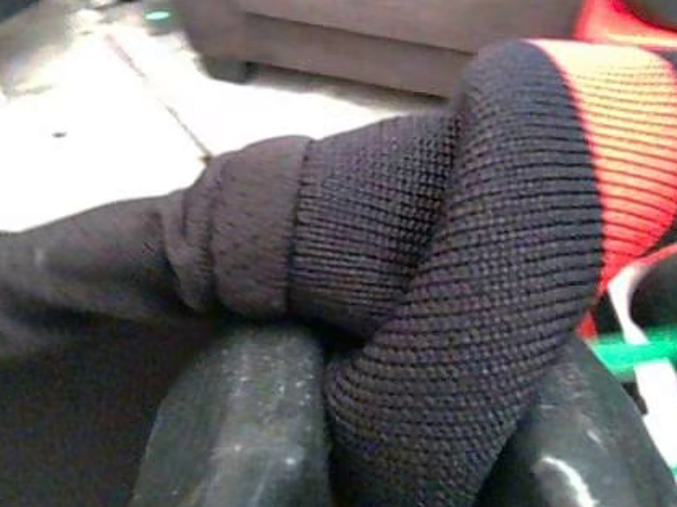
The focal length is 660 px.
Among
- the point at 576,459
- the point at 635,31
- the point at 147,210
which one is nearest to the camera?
the point at 576,459

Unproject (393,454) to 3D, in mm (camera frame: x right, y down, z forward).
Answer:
(5, 19, 62)

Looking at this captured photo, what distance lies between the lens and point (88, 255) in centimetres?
7.8

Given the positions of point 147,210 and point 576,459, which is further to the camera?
point 147,210

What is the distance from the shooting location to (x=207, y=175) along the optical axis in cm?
7.5

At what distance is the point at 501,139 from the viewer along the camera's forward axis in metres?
0.06

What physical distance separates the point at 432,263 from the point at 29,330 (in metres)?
0.06

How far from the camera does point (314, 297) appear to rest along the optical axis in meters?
0.07

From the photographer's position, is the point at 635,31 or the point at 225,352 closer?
the point at 225,352

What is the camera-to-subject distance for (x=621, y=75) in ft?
0.22

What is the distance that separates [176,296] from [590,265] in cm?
4.6

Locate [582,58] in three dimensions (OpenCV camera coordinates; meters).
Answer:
(0.026, -0.021, 0.069)

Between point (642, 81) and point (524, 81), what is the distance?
0.01 metres

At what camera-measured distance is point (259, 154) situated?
7.3 centimetres

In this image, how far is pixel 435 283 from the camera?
6.1 centimetres

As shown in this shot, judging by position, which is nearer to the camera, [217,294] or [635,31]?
[217,294]

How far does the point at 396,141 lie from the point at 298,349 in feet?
0.08

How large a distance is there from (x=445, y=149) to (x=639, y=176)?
1.9 centimetres

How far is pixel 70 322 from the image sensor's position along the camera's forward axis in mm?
87

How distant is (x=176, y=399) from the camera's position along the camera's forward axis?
2.62 inches

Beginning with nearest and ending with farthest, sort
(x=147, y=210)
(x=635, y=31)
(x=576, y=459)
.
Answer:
1. (x=576, y=459)
2. (x=147, y=210)
3. (x=635, y=31)

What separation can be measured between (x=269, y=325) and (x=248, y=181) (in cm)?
1.6

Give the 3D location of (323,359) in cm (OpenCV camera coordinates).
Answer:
(-0.2, 1.1, 7.1)
